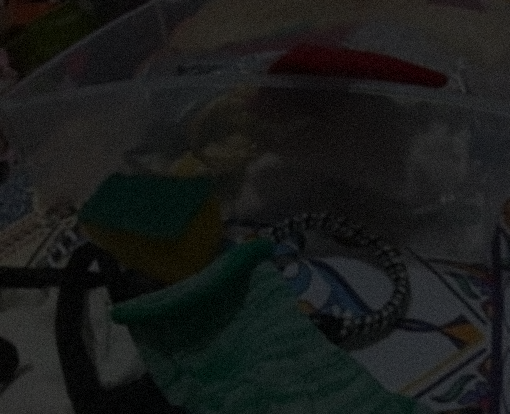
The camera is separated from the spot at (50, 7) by 58.4 in.
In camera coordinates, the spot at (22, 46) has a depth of 56.0 in.
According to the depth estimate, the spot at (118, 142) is 7.9 in from the camera.
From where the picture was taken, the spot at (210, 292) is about 5.0 in away.
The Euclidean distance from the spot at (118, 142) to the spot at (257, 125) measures 2.9 in.
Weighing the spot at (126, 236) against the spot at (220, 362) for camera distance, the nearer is the spot at (220, 362).
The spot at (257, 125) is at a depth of 6.4 in.
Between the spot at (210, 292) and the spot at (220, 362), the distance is 0.8 in.
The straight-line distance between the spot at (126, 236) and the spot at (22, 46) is 63.8 in.
